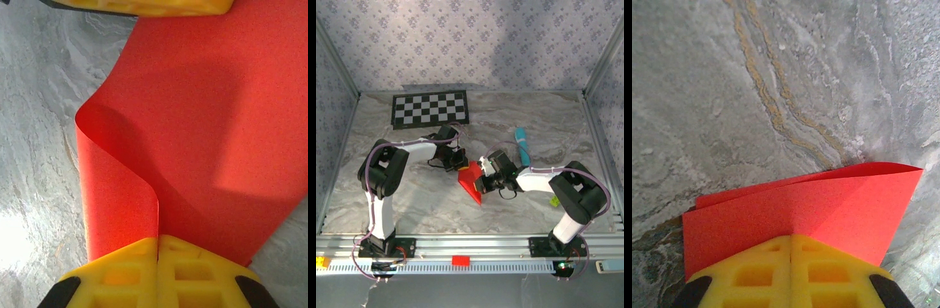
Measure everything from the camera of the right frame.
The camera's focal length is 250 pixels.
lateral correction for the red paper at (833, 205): right: 1.7 centimetres
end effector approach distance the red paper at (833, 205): 0.8 centimetres
